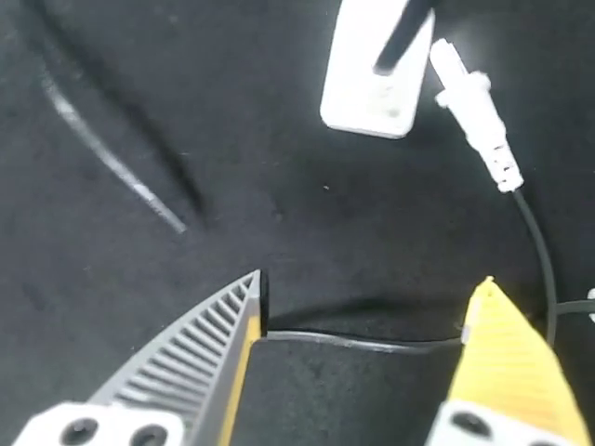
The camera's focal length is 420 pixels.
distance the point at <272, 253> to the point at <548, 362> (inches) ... 4
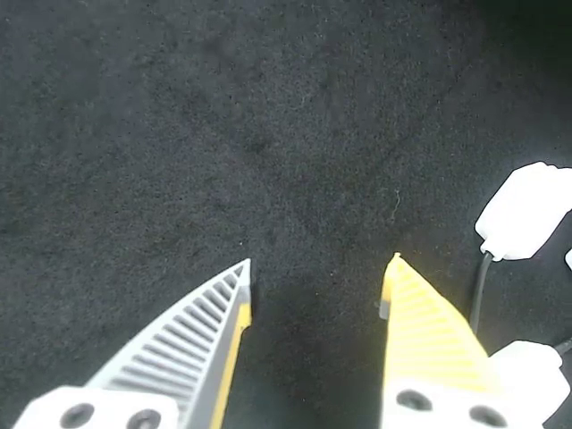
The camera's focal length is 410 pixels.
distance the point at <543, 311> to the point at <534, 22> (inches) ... 7
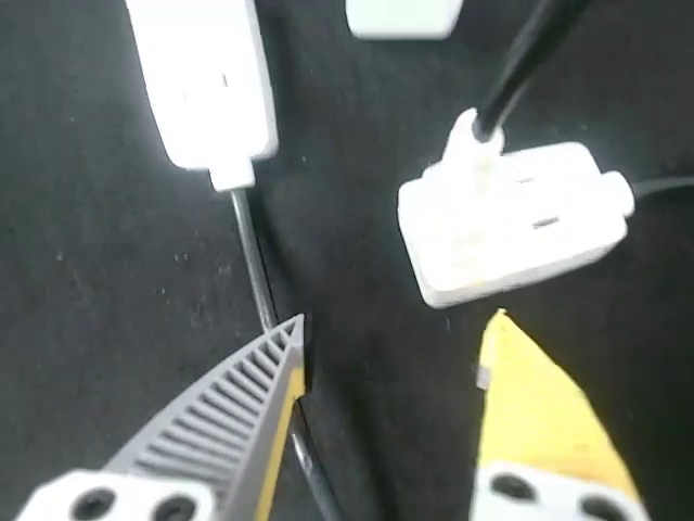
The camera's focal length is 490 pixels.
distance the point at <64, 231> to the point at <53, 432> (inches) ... 2
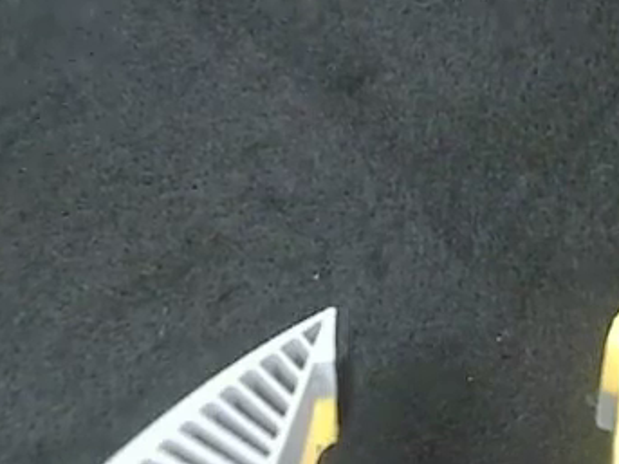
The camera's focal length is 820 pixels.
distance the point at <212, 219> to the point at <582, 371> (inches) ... 4
